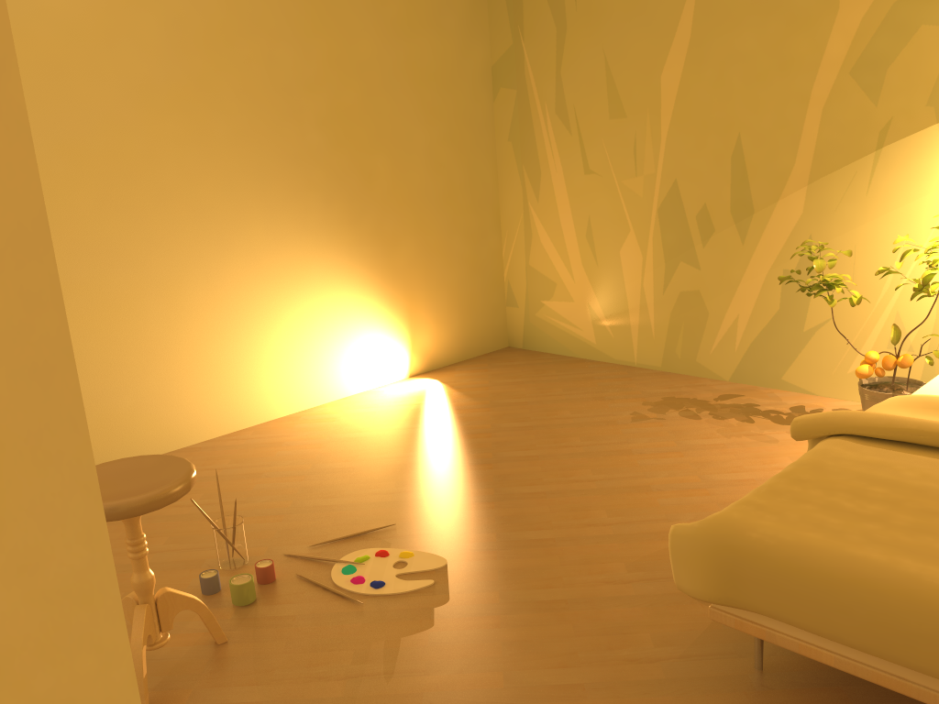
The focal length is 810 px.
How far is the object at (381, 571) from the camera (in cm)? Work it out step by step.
Edges: (333, 566), (445, 566)
Real size ≈ 36.4 cm
Apparent size = 445 - 333 = 112 px
Depth = focal length · real size / apparent size = 810 · 36.4 / 112 = 263.2 cm
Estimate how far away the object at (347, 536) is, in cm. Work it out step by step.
Edges: (309, 546), (394, 524)
Real size ≈ 31.3 cm
Apparent size = √((394 - 309)² + (546 - 524)²) = 88 px
Depth = focal length · real size / apparent size = 810 · 31.3 / 88 = 288.1 cm
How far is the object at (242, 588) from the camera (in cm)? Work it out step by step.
Edges: (242, 573), (242, 606)
Real size ≈ 10.1 cm
Apparent size = 606 - 573 = 33 px
Depth = focal length · real size / apparent size = 810 · 10.1 / 33 = 247.9 cm
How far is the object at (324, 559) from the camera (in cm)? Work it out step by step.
Edges: (285, 555), (364, 564)
Real size ≈ 26.6 cm
Apparent size = √((364 - 285)² + (564 - 555)²) = 80 px
Depth = focal length · real size / apparent size = 810 · 26.6 / 80 = 269.3 cm
